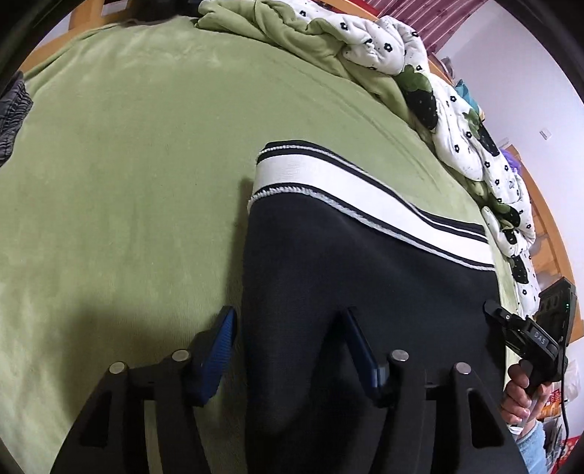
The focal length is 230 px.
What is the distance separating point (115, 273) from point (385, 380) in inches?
5.90

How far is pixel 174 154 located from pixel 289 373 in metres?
0.18

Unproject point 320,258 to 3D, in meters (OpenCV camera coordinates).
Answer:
(0.015, 0.011, 0.120)

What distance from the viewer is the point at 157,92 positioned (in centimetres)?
19.5

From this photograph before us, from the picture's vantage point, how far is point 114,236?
117mm

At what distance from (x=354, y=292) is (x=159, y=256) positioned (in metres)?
0.12

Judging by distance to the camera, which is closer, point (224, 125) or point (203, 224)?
point (203, 224)

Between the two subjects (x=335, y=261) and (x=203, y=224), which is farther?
(x=203, y=224)

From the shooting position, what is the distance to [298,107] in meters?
0.30

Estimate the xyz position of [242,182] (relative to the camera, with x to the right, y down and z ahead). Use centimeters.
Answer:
(-4.1, -4.6, 18.4)

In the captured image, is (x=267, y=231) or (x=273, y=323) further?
(x=267, y=231)

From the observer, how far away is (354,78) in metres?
0.52

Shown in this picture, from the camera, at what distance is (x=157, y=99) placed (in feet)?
0.62

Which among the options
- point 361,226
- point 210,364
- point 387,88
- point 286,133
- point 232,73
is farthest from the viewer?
point 387,88

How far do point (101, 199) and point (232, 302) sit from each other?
0.406 ft

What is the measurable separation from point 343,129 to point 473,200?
2.390 feet

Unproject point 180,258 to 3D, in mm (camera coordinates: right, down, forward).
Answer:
(-70, 13, 133)

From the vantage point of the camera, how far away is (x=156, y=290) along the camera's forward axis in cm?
11.6

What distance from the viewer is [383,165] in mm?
332

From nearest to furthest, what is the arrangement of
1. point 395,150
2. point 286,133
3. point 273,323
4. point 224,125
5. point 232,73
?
point 273,323, point 224,125, point 286,133, point 232,73, point 395,150

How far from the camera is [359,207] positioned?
142 millimetres

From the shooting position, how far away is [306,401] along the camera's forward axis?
0.292 feet
